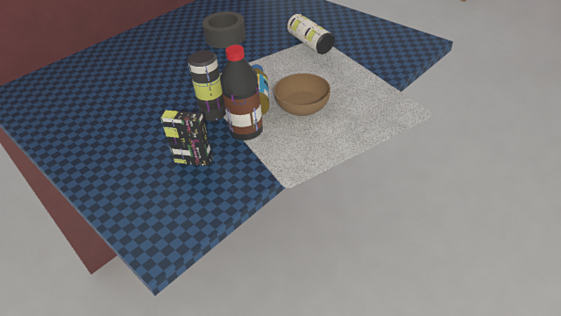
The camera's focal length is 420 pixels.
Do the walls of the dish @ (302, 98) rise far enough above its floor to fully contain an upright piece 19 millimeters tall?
Yes
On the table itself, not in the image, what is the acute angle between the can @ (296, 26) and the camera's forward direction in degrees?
29
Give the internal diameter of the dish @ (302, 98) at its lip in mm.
109
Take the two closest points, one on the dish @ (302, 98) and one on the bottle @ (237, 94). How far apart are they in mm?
45
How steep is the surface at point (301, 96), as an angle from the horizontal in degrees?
1
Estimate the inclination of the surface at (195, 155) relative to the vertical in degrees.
0
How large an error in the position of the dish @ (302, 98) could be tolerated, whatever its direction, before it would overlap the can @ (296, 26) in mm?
129
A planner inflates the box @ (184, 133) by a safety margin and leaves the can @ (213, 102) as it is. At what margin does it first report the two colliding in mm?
97
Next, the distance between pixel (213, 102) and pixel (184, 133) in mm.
125
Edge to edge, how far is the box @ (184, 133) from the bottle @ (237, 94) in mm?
64
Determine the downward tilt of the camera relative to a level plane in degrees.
44
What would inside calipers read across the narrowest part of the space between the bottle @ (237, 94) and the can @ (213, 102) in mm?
27
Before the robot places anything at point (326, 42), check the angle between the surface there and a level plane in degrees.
90
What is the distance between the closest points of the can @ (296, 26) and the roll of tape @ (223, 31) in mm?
110
